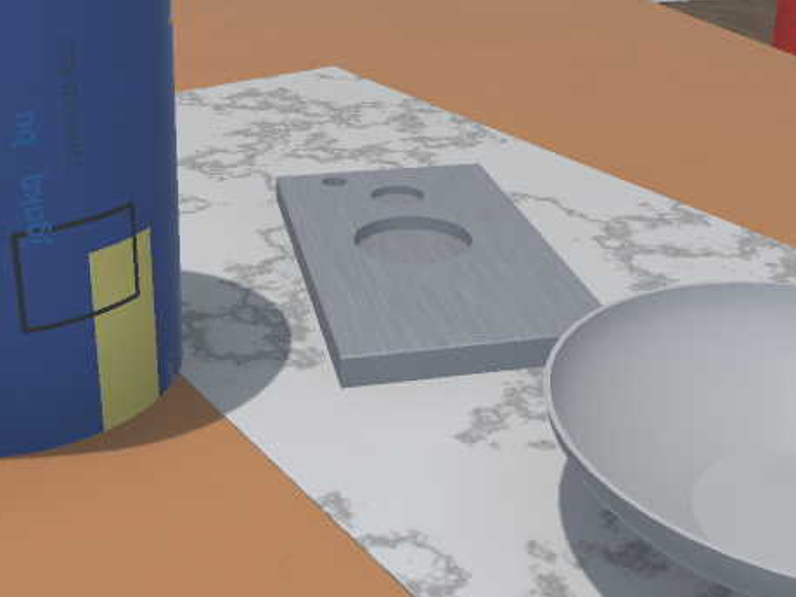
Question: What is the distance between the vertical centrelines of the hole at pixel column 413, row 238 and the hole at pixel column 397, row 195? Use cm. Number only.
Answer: 4.2

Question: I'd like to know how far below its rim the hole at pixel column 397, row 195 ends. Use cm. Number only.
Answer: 0.3

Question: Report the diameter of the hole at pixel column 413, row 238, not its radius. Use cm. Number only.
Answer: 4.2

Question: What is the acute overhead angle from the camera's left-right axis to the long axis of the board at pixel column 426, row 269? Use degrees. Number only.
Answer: 77

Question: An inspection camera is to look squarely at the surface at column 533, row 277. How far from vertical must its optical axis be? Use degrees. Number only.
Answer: 0

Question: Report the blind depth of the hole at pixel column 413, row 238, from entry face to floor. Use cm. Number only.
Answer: 0.5

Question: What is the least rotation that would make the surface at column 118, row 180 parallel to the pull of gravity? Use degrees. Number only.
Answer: 2

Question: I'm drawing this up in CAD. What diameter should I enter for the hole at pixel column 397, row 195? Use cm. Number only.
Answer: 2.0

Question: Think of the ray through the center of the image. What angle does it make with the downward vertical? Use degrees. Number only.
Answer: 63

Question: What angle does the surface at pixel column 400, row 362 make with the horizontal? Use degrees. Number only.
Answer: 89

